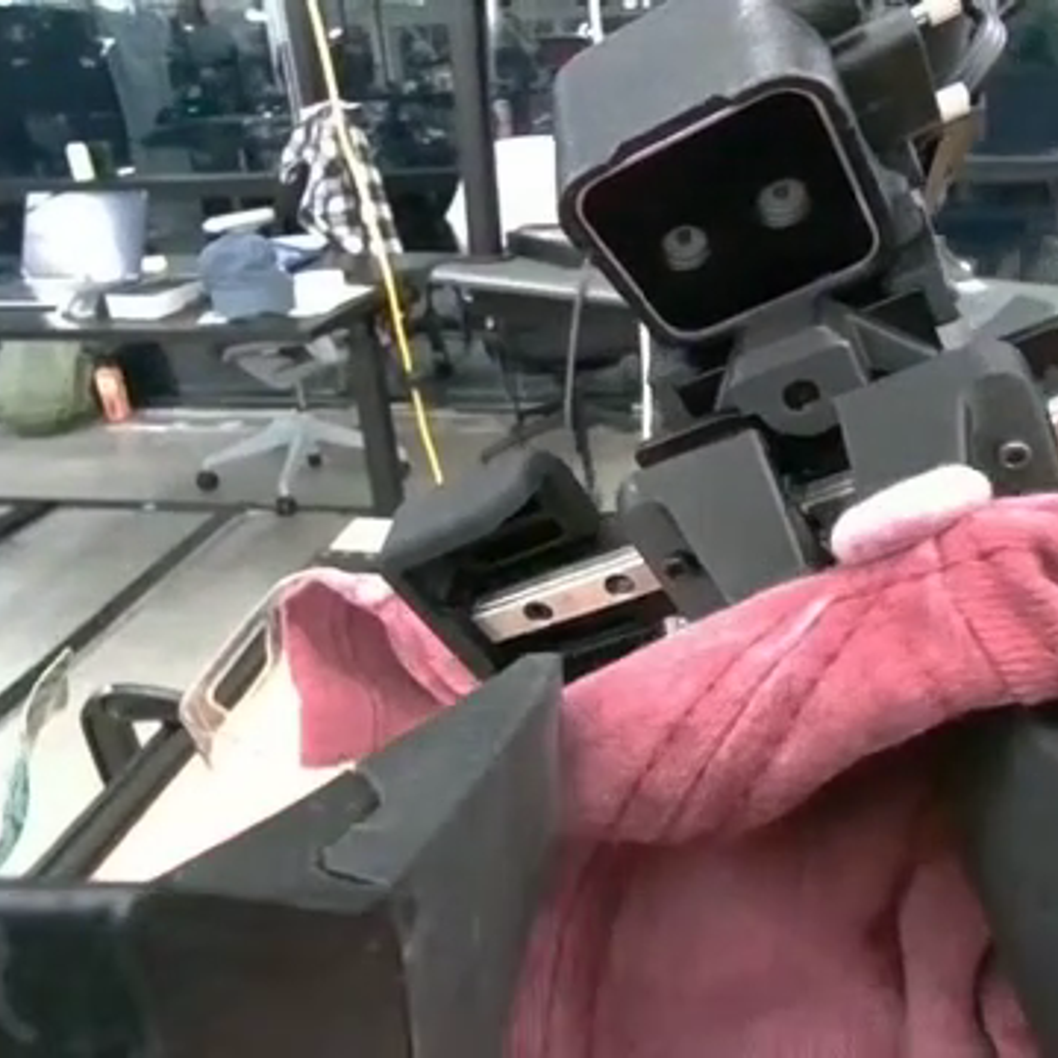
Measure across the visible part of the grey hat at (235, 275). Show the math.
Actual size ≈ 18.6 cm
Endpoints: (201, 280), (280, 270)
Size in the image = √((280 - 201)² + (280 - 270)²) = 80 px
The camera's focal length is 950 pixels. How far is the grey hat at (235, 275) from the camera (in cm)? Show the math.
Distance = focal length · actual size / size in the image = 950 · 18.6 / 80 = 220.9 cm
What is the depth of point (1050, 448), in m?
0.157
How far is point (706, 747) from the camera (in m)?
0.092
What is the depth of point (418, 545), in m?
0.197
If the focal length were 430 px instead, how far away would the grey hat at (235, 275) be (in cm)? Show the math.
Distance = focal length · actual size / size in the image = 430 · 18.6 / 80 = 100.0 cm
